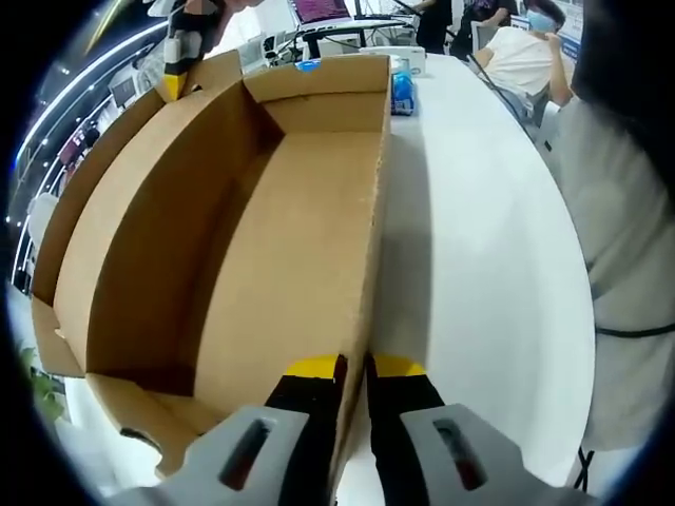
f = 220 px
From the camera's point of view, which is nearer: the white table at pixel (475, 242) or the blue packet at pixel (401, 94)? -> The white table
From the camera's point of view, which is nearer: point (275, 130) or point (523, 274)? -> Point (523, 274)
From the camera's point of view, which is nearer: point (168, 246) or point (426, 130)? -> Point (168, 246)
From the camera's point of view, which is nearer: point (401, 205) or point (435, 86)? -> Point (401, 205)
